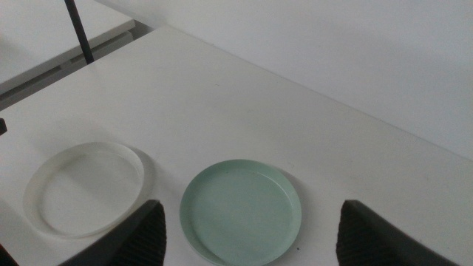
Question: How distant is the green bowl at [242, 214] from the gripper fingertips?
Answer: about 39.8 centimeters

